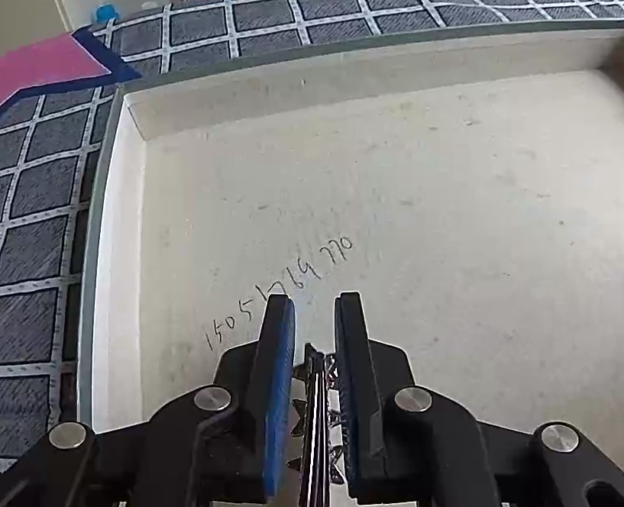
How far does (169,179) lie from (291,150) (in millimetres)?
56

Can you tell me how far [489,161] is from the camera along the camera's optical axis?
0.635 ft

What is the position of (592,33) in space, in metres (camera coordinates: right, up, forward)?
(0.158, 0.117, 0.207)

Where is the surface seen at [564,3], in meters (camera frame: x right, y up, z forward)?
(0.188, 0.178, 0.274)

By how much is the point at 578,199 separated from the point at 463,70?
3.43 inches

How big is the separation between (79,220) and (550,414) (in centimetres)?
20.4

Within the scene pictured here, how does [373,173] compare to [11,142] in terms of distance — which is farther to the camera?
[11,142]

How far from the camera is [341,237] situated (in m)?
0.18

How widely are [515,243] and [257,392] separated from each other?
12.9cm

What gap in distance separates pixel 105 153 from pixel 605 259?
20.2 centimetres

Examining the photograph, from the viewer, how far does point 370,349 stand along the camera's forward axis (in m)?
0.10

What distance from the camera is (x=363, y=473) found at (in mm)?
66

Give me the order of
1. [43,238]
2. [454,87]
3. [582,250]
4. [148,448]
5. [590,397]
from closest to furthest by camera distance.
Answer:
[148,448] < [590,397] < [582,250] < [43,238] < [454,87]

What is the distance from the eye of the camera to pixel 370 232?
0.586ft

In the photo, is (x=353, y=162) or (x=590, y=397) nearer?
(x=590, y=397)

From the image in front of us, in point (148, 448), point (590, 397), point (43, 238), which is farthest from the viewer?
point (43, 238)

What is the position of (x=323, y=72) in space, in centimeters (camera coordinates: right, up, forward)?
(0.5, 8.2, 20.3)

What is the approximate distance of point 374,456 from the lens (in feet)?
0.23

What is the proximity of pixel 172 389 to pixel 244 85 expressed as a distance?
0.13m

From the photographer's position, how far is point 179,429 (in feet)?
0.23

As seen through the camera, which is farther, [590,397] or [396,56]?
[396,56]

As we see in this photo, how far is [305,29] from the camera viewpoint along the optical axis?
10.32 inches

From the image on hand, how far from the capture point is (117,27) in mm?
281
